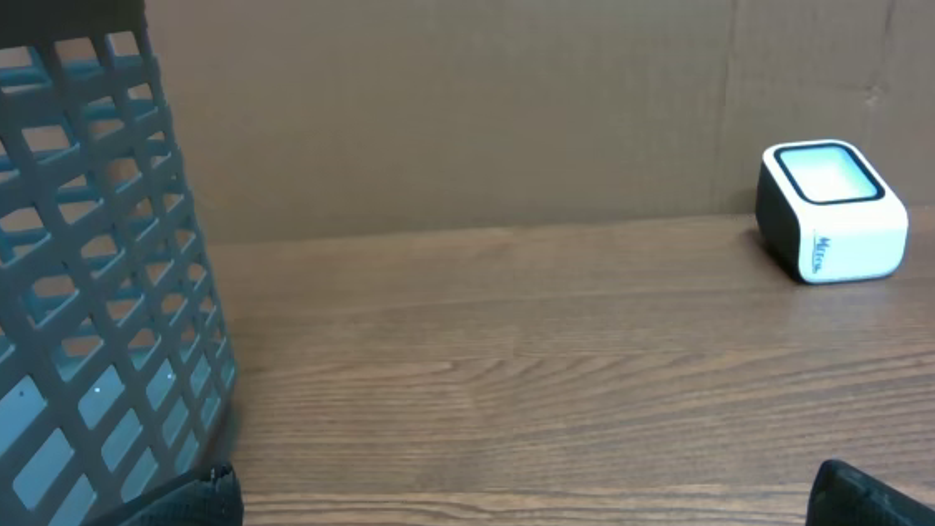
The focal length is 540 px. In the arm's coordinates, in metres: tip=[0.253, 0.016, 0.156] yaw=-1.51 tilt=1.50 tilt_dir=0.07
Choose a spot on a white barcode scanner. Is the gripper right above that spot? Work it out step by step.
White barcode scanner: at (832, 214)
Going straight down, the gripper lands: below the picture
Error right in the picture: about 0.254 m
Error up in the picture: about 0.350 m
Picture right, in the arm's axes = (cos(yaw), sin(yaw)) = (cos(-1.51), sin(-1.51)) = (0.061, -0.998)
Picture up, in the arm's axes = (-sin(yaw), cos(yaw)) = (0.998, 0.061)
Move = error right * picture right + error up * picture up = 0.254 * (0.061, -0.998) + 0.350 * (0.998, 0.061) = (0.365, -0.232) m
New position = tip + move = (0.253, 0.016) + (0.365, -0.232) = (0.618, -0.216) m
Distance to move = sqrt(0.365^2 + (-0.232)^2) = 0.432 m
Lined up (within 0.02 m)? 0.432 >= 0.02, so no
